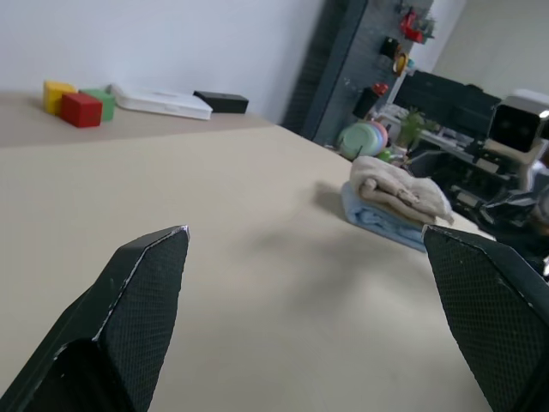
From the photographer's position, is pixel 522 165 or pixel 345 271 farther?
pixel 345 271

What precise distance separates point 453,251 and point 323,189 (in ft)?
1.76

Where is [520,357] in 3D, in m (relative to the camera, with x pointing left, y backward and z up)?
(-0.047, -0.062, -0.028)

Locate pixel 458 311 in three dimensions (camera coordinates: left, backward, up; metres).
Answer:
(-0.046, -0.083, -0.026)

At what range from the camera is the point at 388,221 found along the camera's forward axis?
0.52 meters

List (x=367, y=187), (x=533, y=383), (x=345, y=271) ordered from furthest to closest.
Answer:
(x=367, y=187), (x=345, y=271), (x=533, y=383)

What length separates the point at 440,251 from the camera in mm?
93

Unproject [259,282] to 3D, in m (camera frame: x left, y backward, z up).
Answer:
(0.013, -0.318, -0.072)

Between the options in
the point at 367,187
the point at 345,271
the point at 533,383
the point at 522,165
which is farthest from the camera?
the point at 367,187

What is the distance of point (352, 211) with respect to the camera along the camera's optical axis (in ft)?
1.72

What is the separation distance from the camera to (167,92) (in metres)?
0.73

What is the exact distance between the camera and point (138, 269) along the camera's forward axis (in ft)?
0.23

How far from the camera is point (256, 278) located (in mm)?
322

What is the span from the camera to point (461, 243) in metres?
0.08

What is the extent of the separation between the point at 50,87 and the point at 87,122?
0.07 meters

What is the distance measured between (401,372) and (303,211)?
0.27 m

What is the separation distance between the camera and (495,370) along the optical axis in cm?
6.9

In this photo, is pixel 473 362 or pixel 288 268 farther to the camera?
pixel 288 268

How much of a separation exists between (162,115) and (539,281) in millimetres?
714

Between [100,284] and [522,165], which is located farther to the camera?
[522,165]

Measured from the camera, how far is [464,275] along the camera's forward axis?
81 millimetres

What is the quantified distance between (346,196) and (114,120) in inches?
16.38
